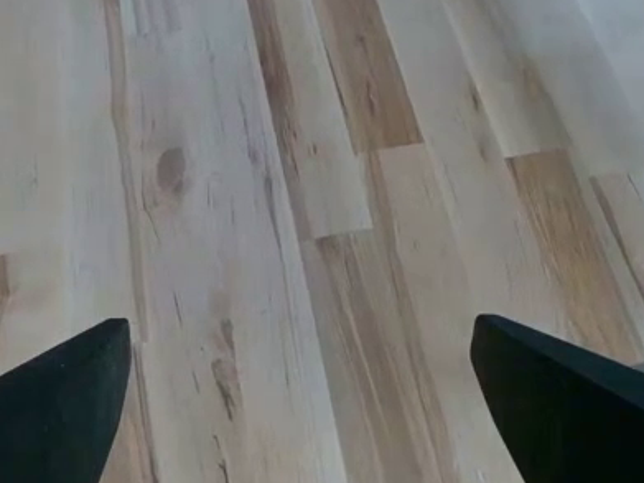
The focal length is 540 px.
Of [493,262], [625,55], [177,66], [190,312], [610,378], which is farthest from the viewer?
[625,55]

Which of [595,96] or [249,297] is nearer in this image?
[249,297]

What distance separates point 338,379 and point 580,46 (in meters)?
0.272

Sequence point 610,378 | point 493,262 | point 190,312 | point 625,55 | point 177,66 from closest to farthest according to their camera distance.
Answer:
point 610,378 → point 190,312 → point 493,262 → point 177,66 → point 625,55

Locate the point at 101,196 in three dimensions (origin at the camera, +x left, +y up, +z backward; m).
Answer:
(0.130, 0.026, -0.301)

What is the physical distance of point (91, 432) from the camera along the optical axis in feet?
0.271

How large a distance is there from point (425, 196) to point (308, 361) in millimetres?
118

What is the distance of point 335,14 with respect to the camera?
368 millimetres

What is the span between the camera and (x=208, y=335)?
0.276 meters

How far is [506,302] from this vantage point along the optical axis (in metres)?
0.298

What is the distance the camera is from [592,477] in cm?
7.9

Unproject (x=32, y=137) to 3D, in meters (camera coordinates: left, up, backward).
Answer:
(0.180, 0.065, -0.312)

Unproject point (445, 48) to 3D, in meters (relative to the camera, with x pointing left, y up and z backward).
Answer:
(-0.080, 0.127, -0.362)

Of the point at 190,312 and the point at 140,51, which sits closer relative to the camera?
the point at 190,312

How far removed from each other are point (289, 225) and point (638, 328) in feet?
0.630

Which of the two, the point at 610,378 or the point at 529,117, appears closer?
the point at 610,378

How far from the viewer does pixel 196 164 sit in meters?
0.315

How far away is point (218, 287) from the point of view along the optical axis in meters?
0.287

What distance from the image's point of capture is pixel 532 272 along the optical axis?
12.03 inches

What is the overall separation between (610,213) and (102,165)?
0.975 feet

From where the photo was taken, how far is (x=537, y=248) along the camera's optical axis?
1.022 ft

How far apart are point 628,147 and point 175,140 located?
10.77 inches

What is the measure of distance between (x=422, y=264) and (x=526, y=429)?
0.210 metres
